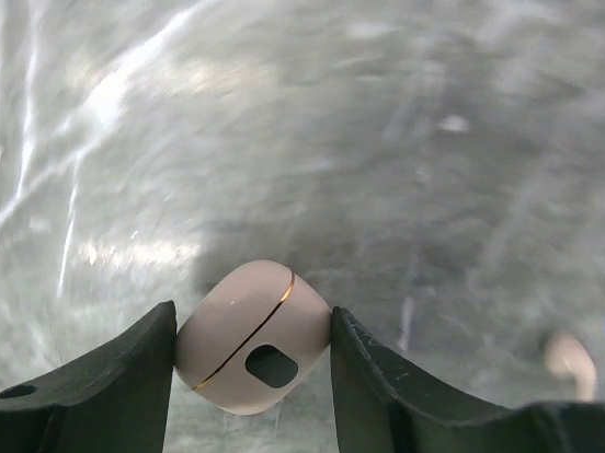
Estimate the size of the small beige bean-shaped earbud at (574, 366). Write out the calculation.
Actual size ≈ 2.8 cm
Endpoints: (547, 339), (595, 387)
Size in pixels = √((595 − 547)² + (387 − 339)²) = 68 px
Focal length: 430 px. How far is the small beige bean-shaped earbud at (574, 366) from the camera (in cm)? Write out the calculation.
Distance from the camera = focal length × actual size / size in pixels = 430 × 2.8 / 68 = 17.7 cm
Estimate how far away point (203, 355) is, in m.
0.138
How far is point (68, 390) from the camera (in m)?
0.077
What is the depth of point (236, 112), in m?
0.149
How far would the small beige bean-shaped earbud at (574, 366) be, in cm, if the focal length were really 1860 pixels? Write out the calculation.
Distance from the camera = focal length × actual size / size in pixels = 1860 × 2.8 / 68 = 76.6 cm
